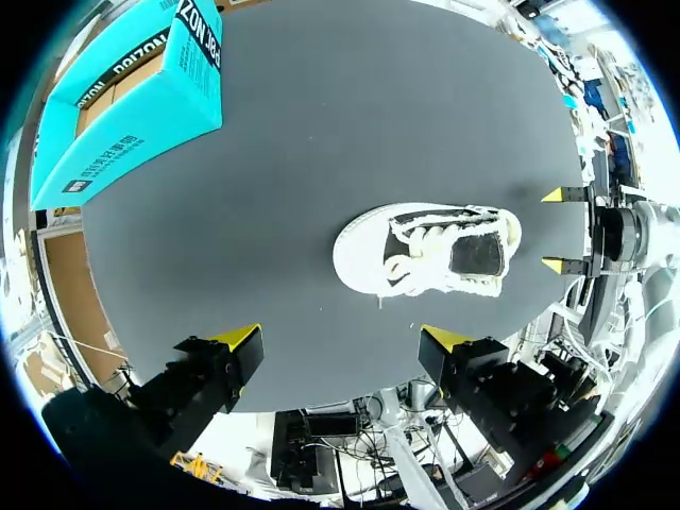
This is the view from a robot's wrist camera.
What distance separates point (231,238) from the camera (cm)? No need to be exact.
25
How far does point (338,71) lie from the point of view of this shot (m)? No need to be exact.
0.23
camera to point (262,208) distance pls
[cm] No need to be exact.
25
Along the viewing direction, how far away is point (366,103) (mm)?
245
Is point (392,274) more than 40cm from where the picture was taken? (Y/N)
N
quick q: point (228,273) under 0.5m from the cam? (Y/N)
Y
